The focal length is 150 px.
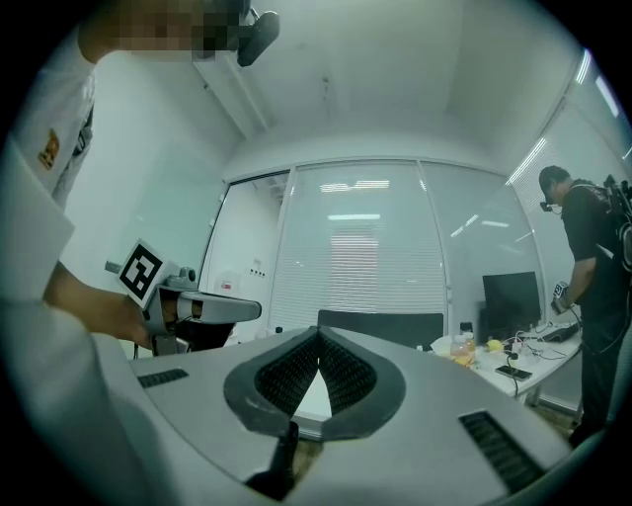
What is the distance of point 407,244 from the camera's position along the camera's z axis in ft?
3.24

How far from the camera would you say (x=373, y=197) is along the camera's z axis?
117.5 centimetres

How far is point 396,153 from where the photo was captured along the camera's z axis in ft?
4.16

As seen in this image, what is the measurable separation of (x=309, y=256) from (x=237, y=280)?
1.44 metres

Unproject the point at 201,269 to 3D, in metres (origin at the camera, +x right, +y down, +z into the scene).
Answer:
(-1.239, 0.169, 1.353)

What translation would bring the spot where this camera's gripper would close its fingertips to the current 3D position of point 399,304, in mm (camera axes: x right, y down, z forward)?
(536, 281, 763)

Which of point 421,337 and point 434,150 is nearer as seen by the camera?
point 421,337

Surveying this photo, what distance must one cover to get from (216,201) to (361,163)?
5.513 ft

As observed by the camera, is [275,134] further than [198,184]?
Yes

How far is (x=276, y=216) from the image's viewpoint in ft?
10.54

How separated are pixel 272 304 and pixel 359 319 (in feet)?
2.06

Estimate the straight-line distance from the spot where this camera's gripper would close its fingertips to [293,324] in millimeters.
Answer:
977

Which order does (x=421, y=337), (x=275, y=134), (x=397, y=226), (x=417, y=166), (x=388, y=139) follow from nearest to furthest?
(x=421, y=337), (x=397, y=226), (x=417, y=166), (x=388, y=139), (x=275, y=134)

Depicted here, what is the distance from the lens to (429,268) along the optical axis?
0.90 meters

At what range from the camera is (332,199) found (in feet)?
4.09

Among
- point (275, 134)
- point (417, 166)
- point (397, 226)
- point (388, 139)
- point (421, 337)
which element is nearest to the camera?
point (421, 337)

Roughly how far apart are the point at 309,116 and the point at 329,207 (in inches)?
72.58

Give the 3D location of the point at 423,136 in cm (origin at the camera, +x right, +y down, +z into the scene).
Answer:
(127.8, -141.8, 130.7)

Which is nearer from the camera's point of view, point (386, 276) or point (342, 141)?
point (386, 276)

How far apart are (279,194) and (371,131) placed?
207.7 cm

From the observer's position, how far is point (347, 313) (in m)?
0.89

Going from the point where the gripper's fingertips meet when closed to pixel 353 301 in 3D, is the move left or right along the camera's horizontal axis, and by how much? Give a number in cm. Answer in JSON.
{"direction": "right", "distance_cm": 23.8}

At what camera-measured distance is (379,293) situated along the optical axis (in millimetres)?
923

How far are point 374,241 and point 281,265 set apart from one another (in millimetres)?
722

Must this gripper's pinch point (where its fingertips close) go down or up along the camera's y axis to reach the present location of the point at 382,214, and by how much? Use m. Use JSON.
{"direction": "up", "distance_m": 0.357}

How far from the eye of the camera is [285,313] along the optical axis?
100.2 cm

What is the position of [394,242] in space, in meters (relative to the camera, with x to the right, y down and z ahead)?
(0.557, -0.079, 1.013)
